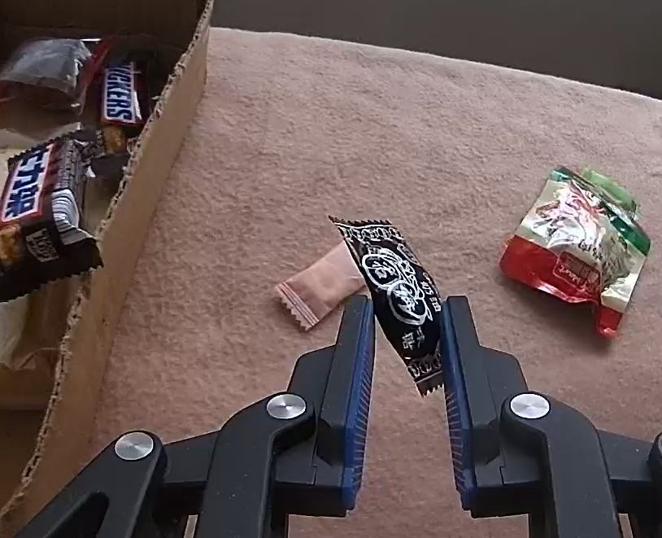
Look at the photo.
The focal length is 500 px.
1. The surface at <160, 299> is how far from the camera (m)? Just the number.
0.199
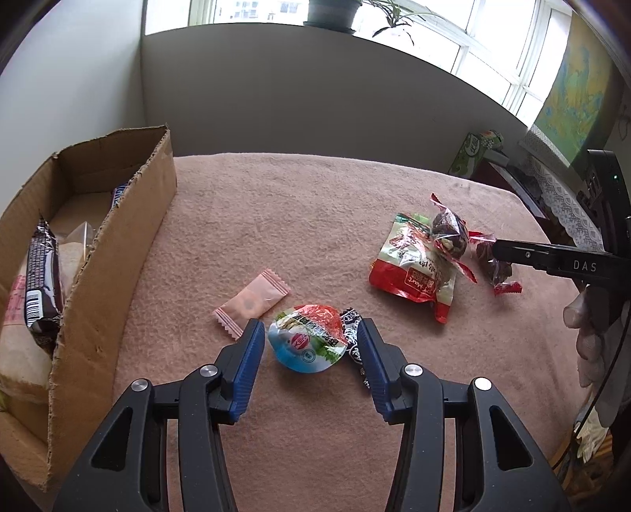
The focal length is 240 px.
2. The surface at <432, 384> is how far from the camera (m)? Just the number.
0.064
